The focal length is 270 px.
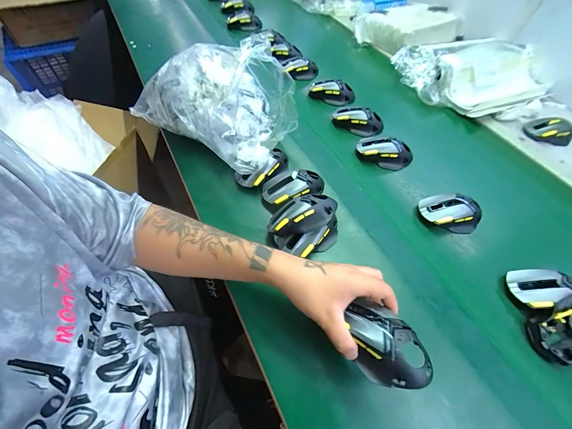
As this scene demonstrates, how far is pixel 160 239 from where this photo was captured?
35.0 centimetres

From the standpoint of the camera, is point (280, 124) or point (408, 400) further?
point (280, 124)

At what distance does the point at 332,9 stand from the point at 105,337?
1.099 meters

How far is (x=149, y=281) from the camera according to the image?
0.483 m

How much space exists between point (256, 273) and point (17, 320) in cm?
21.0

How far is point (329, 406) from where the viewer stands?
330 mm

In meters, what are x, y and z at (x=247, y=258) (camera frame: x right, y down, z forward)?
(-0.048, 0.054, 0.331)

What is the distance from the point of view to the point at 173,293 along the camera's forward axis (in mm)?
530

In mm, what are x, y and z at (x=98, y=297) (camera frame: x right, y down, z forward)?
(-202, 90, 284)

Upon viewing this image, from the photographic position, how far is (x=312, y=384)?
34.2cm

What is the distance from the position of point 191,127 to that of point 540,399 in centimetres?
65.7

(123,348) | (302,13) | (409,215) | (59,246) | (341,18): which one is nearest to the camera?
(59,246)

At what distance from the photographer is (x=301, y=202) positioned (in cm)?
42.7

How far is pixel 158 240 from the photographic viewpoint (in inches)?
13.80

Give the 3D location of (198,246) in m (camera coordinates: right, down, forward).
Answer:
(-0.114, 0.042, 0.347)

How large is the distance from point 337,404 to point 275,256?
7.81 inches

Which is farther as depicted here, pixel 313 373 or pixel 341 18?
pixel 341 18

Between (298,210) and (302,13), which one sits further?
(302,13)

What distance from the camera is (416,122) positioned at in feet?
2.441

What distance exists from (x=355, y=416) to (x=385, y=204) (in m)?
0.335

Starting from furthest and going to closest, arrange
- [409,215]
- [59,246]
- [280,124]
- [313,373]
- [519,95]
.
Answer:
1. [519,95]
2. [280,124]
3. [409,215]
4. [313,373]
5. [59,246]

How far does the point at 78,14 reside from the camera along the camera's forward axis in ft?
3.909

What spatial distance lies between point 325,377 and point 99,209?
344 mm
